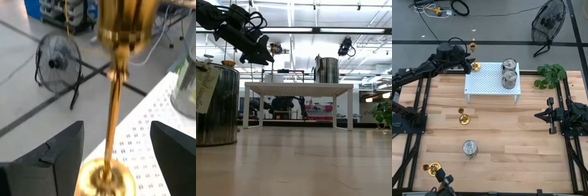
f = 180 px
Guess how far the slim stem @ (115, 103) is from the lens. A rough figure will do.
11 cm.
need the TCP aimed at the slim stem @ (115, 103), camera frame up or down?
Up.
